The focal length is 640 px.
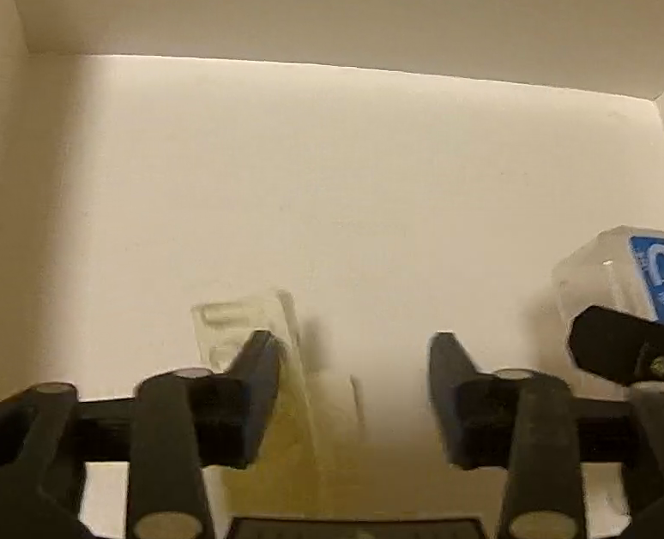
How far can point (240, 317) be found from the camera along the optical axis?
0.24m

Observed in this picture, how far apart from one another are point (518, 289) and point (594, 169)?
8.4cm

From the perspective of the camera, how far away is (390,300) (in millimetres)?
255

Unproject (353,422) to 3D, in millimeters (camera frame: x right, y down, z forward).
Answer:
(7, 57, 234)

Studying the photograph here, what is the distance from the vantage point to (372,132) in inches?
11.09

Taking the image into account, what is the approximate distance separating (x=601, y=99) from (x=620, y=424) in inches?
10.91

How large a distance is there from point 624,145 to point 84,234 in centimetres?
26.8

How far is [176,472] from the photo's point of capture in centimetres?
7.6

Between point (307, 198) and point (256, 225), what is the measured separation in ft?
0.08

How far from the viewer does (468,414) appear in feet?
0.34

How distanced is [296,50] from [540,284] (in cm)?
15.1

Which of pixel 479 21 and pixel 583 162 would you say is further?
pixel 583 162

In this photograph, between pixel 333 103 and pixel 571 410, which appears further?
pixel 333 103

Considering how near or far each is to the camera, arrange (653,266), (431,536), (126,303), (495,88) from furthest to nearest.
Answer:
1. (495,88)
2. (126,303)
3. (653,266)
4. (431,536)

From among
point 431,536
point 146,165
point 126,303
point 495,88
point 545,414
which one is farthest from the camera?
point 495,88

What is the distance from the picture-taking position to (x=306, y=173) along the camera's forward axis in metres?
0.27

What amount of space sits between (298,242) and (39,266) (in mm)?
104

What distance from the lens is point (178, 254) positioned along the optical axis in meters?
0.24

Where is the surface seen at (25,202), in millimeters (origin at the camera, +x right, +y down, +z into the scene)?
(-124, -24, 236)

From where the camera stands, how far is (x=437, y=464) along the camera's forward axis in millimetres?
235

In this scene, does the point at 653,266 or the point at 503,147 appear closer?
the point at 653,266

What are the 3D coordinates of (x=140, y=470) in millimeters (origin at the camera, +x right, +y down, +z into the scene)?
(-24, 26, 75)

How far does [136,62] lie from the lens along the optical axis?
0.27 metres
